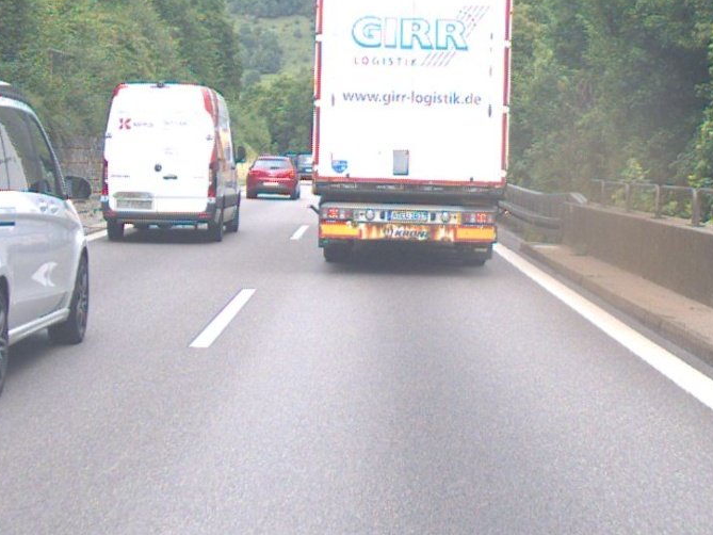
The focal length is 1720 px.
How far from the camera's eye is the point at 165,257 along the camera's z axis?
25.0 m

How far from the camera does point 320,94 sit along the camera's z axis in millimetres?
21607

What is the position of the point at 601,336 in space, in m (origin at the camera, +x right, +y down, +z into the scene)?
(2.14, 0.57, 15.06)

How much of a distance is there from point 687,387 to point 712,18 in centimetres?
3381

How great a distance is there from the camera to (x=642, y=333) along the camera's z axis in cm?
1551

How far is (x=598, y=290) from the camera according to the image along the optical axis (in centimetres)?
2020

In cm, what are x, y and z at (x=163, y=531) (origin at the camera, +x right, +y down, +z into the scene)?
(-78, 101, 707)

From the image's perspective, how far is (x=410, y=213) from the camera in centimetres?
2204

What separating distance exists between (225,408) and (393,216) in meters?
11.7

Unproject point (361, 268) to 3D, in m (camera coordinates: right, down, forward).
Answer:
(0.07, 0.01, 23.58)

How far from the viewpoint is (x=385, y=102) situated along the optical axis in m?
21.6

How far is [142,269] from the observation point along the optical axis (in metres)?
22.6

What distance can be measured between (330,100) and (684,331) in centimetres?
798

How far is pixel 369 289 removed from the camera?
1982 cm

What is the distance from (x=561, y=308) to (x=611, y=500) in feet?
33.0

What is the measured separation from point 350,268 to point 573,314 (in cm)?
668

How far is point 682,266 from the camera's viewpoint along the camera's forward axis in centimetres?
1872
